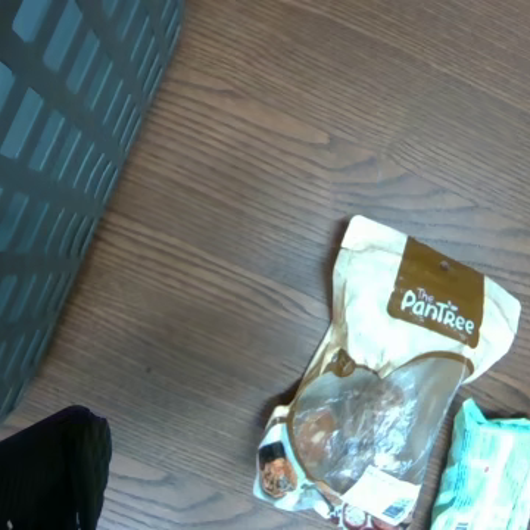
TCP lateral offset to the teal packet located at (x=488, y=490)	0.12 m to the right
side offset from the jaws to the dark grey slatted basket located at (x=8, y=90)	0.11 m to the left
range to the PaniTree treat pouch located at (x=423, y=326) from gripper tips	0.24 m
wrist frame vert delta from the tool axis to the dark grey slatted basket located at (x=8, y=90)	0.05 m up
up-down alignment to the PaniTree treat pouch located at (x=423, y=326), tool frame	0.11 m down
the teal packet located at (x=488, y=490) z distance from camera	0.36 m
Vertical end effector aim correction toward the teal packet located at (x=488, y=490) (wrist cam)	Down
